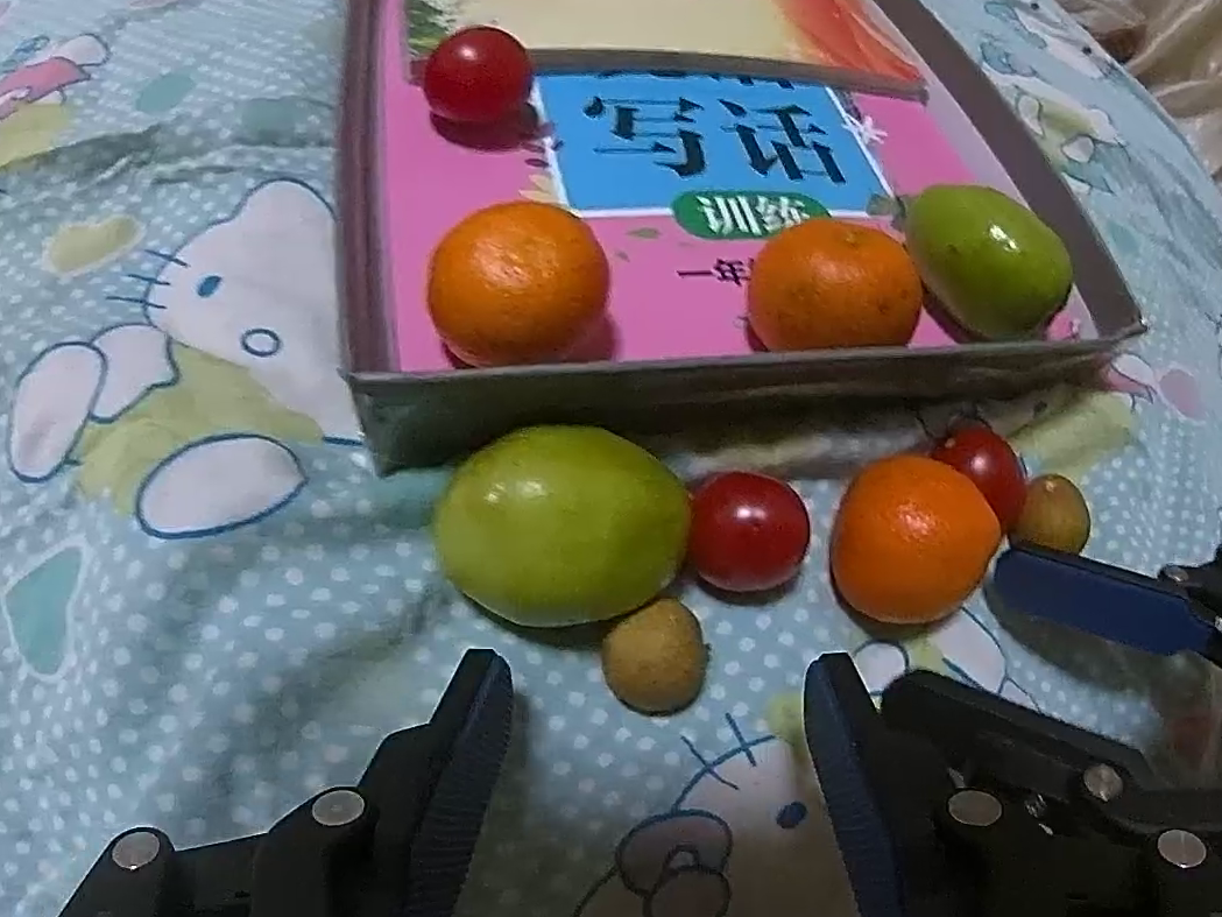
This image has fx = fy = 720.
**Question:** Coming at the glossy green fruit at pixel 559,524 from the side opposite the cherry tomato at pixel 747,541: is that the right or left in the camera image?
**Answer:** left

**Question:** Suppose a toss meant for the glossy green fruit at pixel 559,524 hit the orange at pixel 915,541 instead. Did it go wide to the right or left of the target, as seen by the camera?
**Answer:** right

